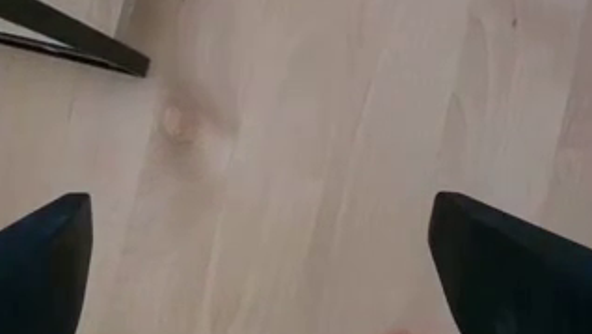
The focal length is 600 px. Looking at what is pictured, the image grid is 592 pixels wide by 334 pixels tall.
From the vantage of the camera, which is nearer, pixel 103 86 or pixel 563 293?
pixel 563 293

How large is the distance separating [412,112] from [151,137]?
0.13m

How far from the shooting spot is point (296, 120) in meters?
0.30

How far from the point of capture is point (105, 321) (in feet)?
1.01

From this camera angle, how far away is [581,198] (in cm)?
28.4

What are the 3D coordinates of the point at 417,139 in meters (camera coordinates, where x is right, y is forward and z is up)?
(0.055, 0.293, 0.014)

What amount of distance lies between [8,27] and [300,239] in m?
0.17

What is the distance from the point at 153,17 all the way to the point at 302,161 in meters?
0.11

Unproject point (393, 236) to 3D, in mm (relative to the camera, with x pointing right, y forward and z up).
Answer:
(44, 293, -31)

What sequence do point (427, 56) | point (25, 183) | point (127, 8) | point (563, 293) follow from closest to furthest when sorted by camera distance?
point (563, 293)
point (127, 8)
point (427, 56)
point (25, 183)

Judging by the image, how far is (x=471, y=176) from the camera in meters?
0.29

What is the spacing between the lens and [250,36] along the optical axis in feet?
0.99

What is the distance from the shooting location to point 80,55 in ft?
0.91

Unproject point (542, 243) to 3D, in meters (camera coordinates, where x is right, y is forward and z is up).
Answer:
(0.033, 0.089, -0.010)

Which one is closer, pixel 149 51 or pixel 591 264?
pixel 591 264

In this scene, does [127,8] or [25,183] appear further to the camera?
[25,183]

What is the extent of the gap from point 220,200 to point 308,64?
8.0cm

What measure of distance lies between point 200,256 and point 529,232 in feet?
0.75

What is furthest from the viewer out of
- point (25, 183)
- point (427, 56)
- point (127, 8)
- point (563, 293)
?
point (25, 183)

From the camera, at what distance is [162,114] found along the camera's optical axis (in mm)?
308

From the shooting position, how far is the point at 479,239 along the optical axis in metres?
0.10

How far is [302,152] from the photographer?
0.980 ft
